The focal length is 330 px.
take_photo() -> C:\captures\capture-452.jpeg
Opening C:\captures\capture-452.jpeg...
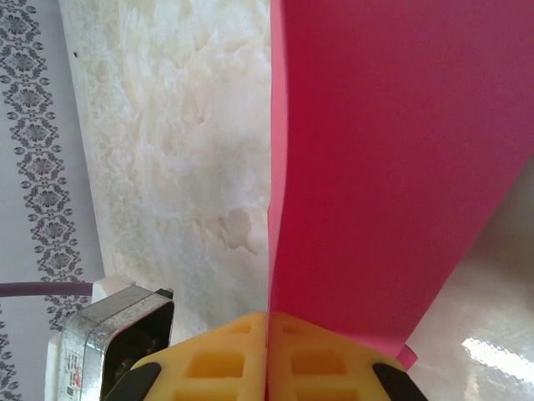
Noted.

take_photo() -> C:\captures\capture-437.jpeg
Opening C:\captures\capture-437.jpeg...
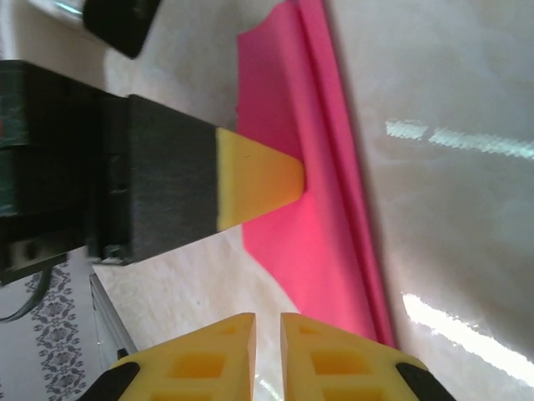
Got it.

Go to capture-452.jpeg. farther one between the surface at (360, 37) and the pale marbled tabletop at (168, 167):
The pale marbled tabletop at (168, 167).
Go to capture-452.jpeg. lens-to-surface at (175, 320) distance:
13.0 in.
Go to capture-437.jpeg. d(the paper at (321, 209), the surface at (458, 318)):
2.2 in.
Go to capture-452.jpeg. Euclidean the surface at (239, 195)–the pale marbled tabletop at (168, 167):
4.3 in.
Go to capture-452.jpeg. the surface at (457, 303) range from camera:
4.1 in.
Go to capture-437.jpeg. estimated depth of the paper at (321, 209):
4.9 in.
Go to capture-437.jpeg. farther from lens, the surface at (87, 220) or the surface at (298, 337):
The surface at (87, 220).
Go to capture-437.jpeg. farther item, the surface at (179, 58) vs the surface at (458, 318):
The surface at (179, 58).
